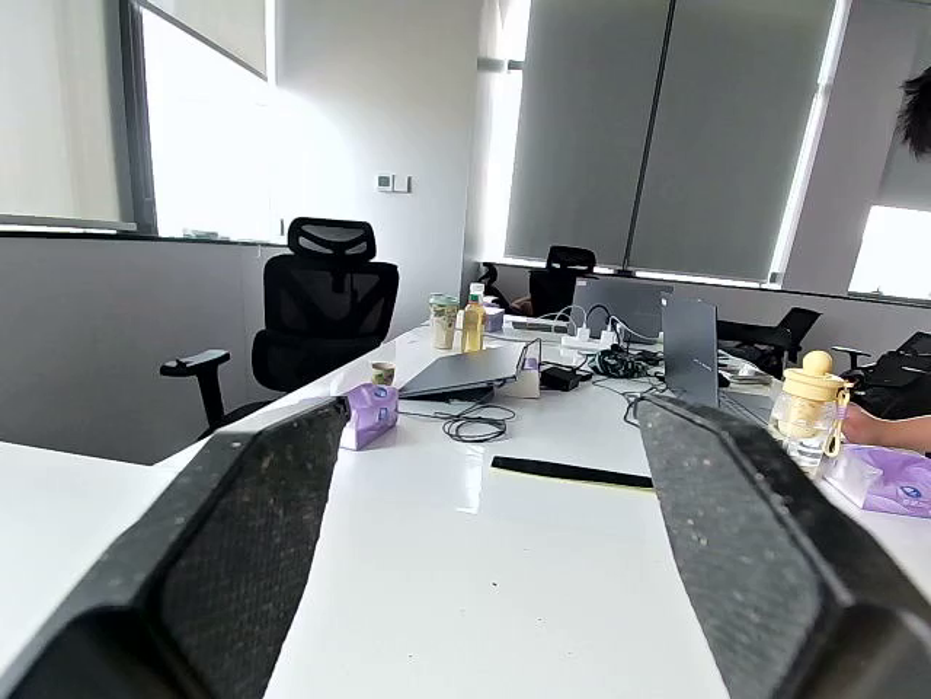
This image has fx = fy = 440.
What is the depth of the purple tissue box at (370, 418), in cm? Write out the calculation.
Actual size ≈ 9.4 cm
Endpoints: (367, 444), (375, 384)
Size in the image = √((375 − 367)² + (444 − 384)²) = 61 px
Distance from the camera = focal length × actual size ÷ size in the image = 440 × 9.4 ÷ 61 = 67.8 cm
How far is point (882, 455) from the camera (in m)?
0.592
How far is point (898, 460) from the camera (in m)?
0.584
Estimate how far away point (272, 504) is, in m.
0.069
